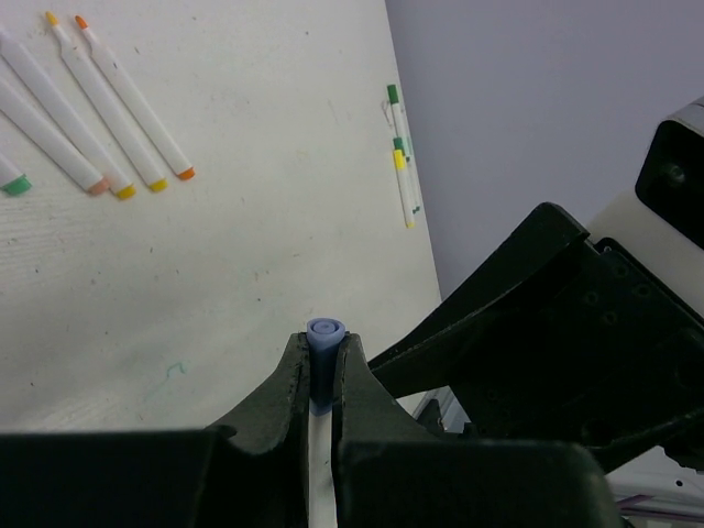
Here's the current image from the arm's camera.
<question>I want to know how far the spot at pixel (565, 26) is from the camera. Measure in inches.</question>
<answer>25.5 inches</answer>
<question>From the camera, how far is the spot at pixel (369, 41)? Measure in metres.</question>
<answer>0.634 metres</answer>
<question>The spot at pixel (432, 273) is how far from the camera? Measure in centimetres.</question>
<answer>76.2 centimetres</answer>
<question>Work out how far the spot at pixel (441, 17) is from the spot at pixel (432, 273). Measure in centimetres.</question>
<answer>43.8 centimetres</answer>
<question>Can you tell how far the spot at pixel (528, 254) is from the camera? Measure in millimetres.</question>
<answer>166 millimetres</answer>
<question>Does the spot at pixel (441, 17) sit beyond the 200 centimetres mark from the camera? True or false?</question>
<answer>false</answer>
